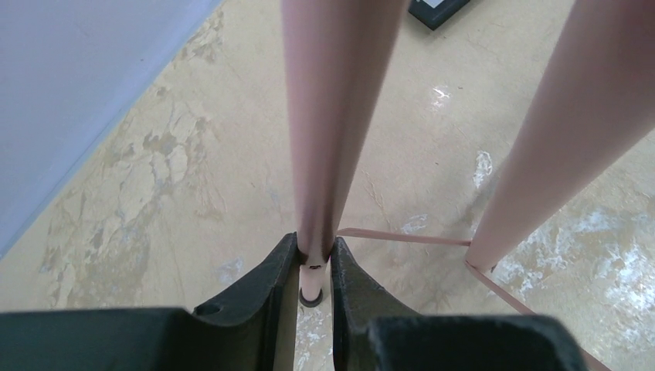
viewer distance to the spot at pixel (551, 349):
3.1 cm.
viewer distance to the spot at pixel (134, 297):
32.9 cm.
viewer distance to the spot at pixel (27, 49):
33.6 cm.
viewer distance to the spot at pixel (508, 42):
30.3 cm.
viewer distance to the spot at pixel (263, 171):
33.2 cm.
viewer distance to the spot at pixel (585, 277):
23.7 cm.
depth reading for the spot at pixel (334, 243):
12.9 cm.
